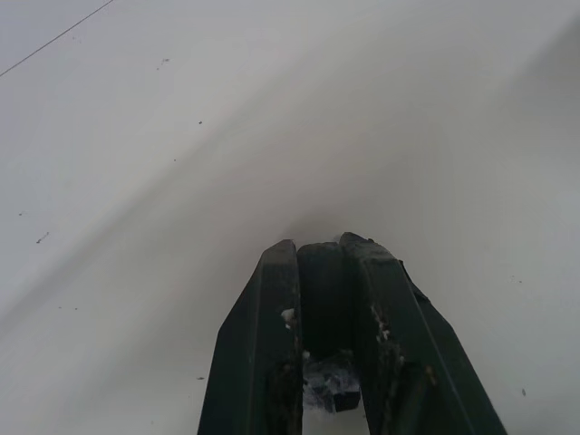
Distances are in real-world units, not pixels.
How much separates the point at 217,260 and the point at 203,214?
16 mm

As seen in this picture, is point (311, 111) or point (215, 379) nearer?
point (215, 379)

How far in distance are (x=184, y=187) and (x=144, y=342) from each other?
47 mm

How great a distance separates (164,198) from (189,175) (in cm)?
1.1

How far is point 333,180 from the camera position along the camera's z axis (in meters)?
0.11

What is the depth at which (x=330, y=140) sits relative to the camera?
0.11 meters

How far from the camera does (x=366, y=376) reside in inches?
2.78

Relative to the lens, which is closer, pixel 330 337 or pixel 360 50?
pixel 330 337

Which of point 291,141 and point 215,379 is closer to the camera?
point 215,379

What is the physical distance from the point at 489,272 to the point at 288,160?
0.07m

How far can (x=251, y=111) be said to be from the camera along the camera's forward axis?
11.9 centimetres

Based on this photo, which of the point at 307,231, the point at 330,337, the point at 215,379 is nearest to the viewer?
the point at 215,379

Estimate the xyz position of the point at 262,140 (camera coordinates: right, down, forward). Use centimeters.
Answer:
(-0.8, -2.6, 11.6)

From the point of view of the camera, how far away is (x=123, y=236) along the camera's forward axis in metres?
0.11

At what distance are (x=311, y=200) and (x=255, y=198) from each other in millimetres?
17

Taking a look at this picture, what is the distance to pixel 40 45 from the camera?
13.7 centimetres

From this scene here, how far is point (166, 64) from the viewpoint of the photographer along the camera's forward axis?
0.13 m

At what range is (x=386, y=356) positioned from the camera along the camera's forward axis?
0.06 meters

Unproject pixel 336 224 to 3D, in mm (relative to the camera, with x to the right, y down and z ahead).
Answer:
(14, 1, 104)

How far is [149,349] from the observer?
0.326ft

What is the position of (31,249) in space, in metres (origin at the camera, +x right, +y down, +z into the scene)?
(-0.083, 0.009, 0.114)

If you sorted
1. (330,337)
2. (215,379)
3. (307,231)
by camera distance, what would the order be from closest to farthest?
(215,379) < (330,337) < (307,231)
